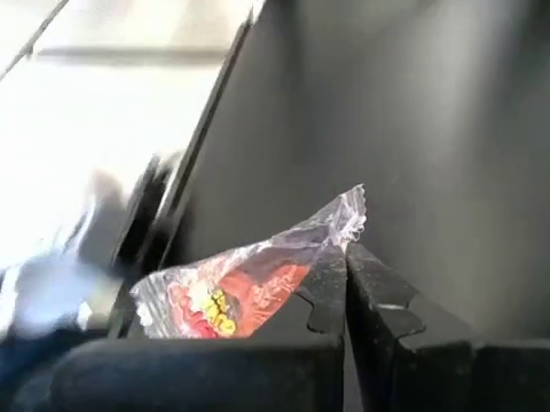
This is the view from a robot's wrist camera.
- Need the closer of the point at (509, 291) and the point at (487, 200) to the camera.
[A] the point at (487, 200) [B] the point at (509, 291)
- [B] the point at (509, 291)
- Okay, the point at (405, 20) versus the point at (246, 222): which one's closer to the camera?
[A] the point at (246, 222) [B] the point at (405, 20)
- [A] the point at (246, 222)
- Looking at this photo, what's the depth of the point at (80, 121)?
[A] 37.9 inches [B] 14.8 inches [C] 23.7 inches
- [B] 14.8 inches
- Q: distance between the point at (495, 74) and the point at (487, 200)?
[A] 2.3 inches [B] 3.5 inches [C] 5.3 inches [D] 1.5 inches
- [C] 5.3 inches
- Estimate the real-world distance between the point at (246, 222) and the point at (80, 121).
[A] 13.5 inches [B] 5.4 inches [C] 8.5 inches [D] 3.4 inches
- [C] 8.5 inches
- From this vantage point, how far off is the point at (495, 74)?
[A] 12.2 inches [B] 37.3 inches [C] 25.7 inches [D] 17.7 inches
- [A] 12.2 inches
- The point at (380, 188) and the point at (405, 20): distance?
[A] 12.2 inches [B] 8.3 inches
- [B] 8.3 inches
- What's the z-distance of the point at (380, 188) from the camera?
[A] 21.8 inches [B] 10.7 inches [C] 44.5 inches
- [B] 10.7 inches
